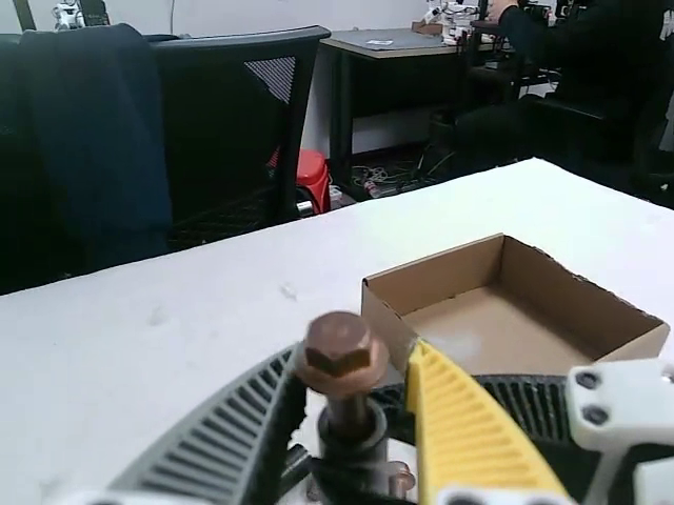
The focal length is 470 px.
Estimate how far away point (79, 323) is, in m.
0.389
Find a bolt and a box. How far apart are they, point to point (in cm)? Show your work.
Bolt: at (342, 360), depth: about 9.9 cm
Box: at (492, 302), depth: about 40.3 cm
Gap in the image plane: about 13.1 cm
Depth gap = 40.3 - 9.9 = 30.4 cm
Straight-line distance = sqrt(gap in the image plane^2 + depth gap^2) = sqrt(13.1^2 + 30.4^2) = 33.1 cm
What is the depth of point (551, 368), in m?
0.339
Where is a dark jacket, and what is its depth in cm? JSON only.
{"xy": [609, 52], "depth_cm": 126.9}
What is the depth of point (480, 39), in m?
1.704
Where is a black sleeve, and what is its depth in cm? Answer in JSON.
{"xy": [591, 34], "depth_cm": 127.3}
